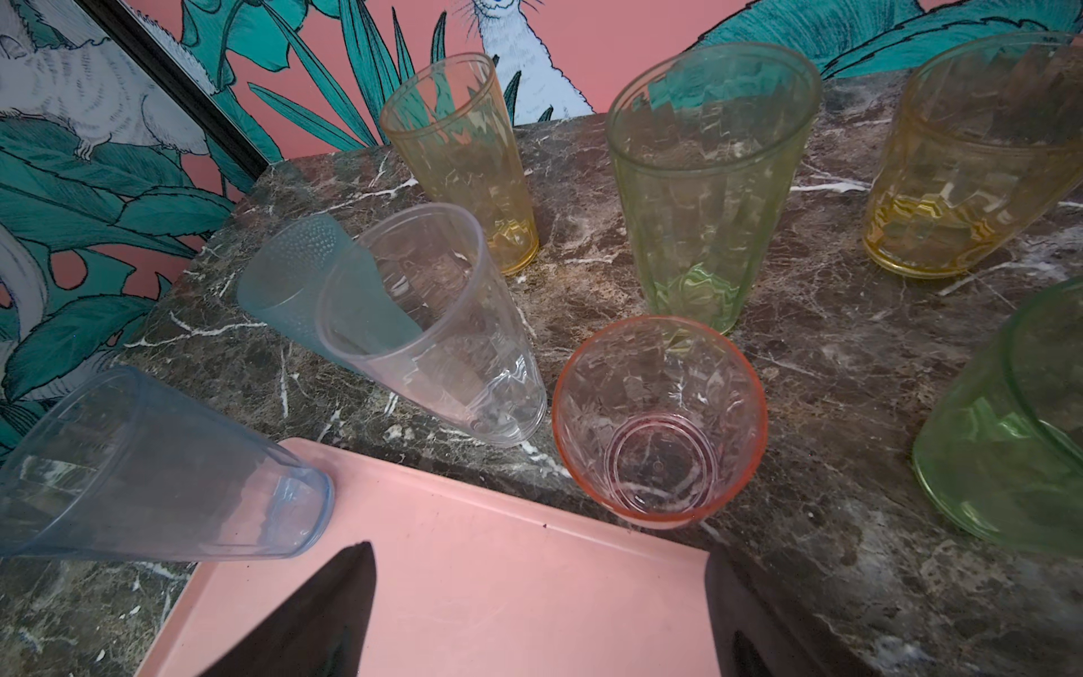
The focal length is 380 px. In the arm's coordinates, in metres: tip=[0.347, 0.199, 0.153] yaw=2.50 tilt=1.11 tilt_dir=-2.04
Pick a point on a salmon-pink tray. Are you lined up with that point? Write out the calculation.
Salmon-pink tray: pixel (516, 586)
Going straight down, the gripper lands at: (613, 603)
Gap right in the image ≈ -0.054 m
Gap up in the image ≈ 0.009 m
Image right, in the arm's axes = (cos(yaw), sin(yaw)) = (cos(2.50), sin(2.50)) = (-0.801, 0.598)
Image up, in the arm's axes = (-sin(yaw), cos(yaw)) = (-0.598, -0.801)
Move = gap right × image right + gap up × image up = -0.054 × (-0.801, 0.598) + 0.009 × (-0.598, -0.801) = (0.038, -0.040) m
Goal = tip + move = (0.347, 0.199) + (0.038, -0.040) = (0.385, 0.159) m
Distance to move = √(0.038² + (-0.040)²) = 0.055 m
Lined up (within 0.02 m)? 0.055 ≥ 0.02, so no
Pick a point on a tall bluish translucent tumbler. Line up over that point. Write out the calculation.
Tall bluish translucent tumbler: pixel (133, 475)
Going straight down, the gripper lands at: (613, 603)
Gap right in the image ≈ -0.188 m
Gap up in the image ≈ 0.043 m
Image right, in the arm's axes = (cos(yaw), sin(yaw)) = (cos(2.50), sin(2.50)) = (-0.801, 0.598)
Image up, in the arm's axes = (-sin(yaw), cos(yaw)) = (-0.598, -0.801)
Move = gap right × image right + gap up × image up = -0.188 × (-0.801, 0.598) + 0.043 × (-0.598, -0.801) = (0.125, -0.147) m
Goal = tip + move = (0.347, 0.199) + (0.125, -0.147) = (0.472, 0.052) m
Distance to move = √(0.125² + (-0.147)²) = 0.193 m
Lined up already (within 0.02 m)? 0.193 ≥ 0.02, so no
